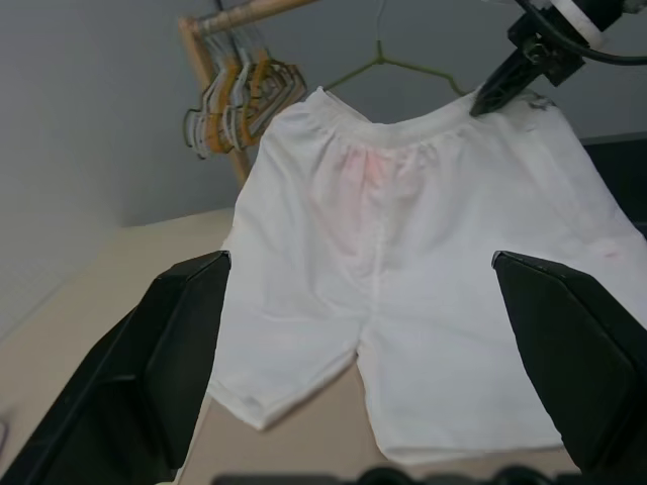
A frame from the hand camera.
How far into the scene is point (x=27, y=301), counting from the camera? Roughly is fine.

It's 24 inches away.

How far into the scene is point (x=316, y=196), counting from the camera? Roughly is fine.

It's 17 inches away.

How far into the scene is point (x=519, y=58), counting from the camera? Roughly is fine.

It's 13 inches away.

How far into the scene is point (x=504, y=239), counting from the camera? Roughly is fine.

It's 15 inches away.

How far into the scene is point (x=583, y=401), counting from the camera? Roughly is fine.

It's 3 inches away.

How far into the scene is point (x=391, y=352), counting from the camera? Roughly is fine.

It's 13 inches away.

